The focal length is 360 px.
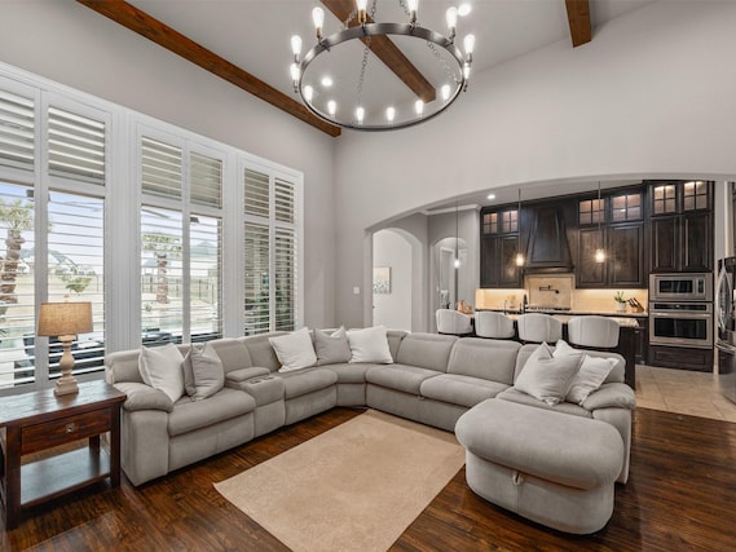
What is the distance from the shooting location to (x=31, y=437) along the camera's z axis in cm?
204

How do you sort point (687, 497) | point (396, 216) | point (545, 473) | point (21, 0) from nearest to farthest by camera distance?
point (545, 473) < point (687, 497) < point (21, 0) < point (396, 216)

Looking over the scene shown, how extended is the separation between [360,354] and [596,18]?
4613mm

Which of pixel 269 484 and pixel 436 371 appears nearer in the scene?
pixel 269 484

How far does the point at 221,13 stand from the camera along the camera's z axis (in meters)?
3.66

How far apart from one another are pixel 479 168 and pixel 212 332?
4.15 metres

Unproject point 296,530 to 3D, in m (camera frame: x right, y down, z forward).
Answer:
(-0.41, 1.45, 2.03)

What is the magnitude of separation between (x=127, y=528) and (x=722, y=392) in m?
6.43

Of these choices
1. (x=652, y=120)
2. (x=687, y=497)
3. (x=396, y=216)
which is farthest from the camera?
(x=396, y=216)

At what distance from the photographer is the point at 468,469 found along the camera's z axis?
2.43m

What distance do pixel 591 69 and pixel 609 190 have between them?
140 inches

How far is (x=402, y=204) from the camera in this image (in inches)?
225

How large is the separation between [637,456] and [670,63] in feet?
12.7

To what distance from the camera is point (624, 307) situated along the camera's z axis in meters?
6.93

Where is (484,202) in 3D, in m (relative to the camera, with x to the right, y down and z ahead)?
(2.55, -1.63, 8.07)

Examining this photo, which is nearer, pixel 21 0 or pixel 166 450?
pixel 166 450

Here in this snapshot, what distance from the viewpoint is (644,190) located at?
6.66 meters

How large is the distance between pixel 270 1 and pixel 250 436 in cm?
415

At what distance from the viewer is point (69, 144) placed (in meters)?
3.31

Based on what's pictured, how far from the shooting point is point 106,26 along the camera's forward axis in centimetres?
354

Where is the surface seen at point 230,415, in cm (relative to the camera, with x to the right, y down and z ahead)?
(-111, 113, 285)

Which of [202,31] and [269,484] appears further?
[202,31]

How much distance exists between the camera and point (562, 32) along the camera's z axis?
425cm
